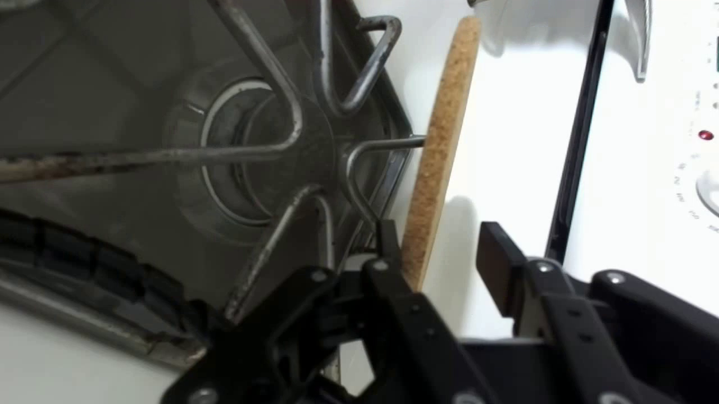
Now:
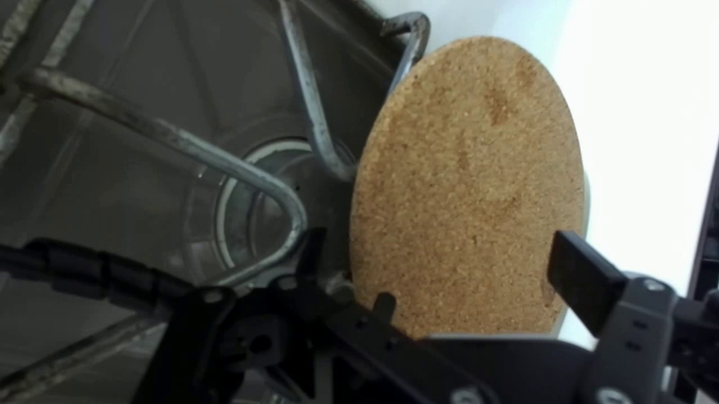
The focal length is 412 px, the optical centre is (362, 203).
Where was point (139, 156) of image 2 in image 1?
[161, 37]
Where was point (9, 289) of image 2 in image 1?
[13, 110]
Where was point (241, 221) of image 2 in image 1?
[226, 133]
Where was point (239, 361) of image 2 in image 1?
on the gripper
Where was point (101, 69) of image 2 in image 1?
out of view
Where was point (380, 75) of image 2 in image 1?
[348, 58]
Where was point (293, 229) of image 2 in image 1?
[294, 133]
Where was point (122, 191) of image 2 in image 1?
[138, 62]
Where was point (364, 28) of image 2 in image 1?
[345, 16]
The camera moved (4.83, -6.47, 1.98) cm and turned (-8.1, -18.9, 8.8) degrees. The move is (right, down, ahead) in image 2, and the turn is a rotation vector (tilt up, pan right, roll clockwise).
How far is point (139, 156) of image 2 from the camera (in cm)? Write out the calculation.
Same point in image 1: (161, 37)
Lens distortion: small
With the camera's turn undone = (161, 37) rotated by (8.1, 18.9, -8.8) degrees = (278, 9)
Parallax in y = 9 - 156 = -147 px
Pixels from centre = 9 - 203 = -194 px
Depth = (focal length · move down - pixels from centre · move ahead) / parallax = (412 · (-6.47) - (-194) · 1.98) / (-147) = (-2665.64 - (-384.12)) / (-147) = -2281.52 / (-147) = 15.5 cm
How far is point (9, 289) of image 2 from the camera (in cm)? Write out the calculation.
Same point in image 1: (13, 110)
Lens distortion: small
With the camera's turn undone = (13, 110) rotated by (8.1, 18.9, -8.8) degrees = (182, 108)
Parallax in y = 108 - 289 = -181 px
Pixels from centre = 108 - 203 = -95 px
Depth = (focal length · move down - pixels from centre · move ahead) / parallax = (412 · (-6.47) - (-95) · 1.98) / (-181) = (-2665.64 - (-188.1)) / (-181) = -2477.54 / (-181) = 13.7 cm
